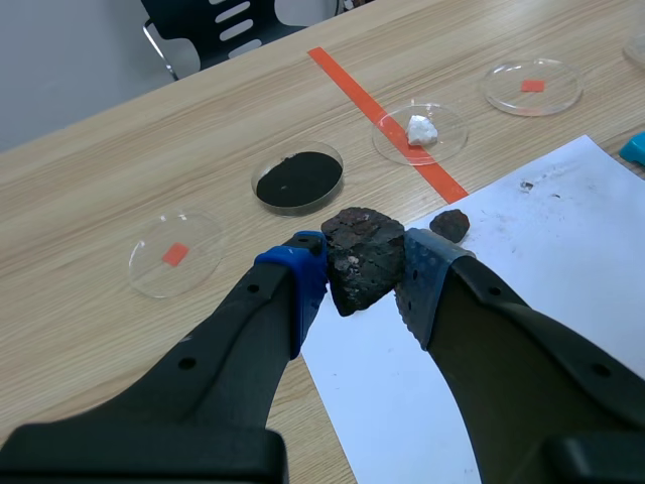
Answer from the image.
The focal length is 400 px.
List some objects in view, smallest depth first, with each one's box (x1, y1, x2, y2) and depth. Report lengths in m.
- blue plastic object: [395, 228, 474, 351], 0.124 m
- blue plastic object: [254, 231, 328, 359], 0.126 m
- white paper sheet: [302, 137, 645, 484], 0.298 m
- orange tape strip: [308, 47, 469, 204], 0.356 m
- orange tape strip: [162, 242, 189, 267], 0.357 m
- petri dish: [129, 210, 224, 298], 0.358 m
- white chunk: [406, 115, 438, 146], 0.374 m
- black powder: [256, 151, 343, 208], 0.380 m
- petri dish: [252, 141, 344, 217], 0.381 m
- petri dish: [372, 103, 468, 165], 0.386 m
- orange tape strip: [521, 79, 545, 93], 0.404 m
- petri dish: [483, 58, 583, 116], 0.409 m

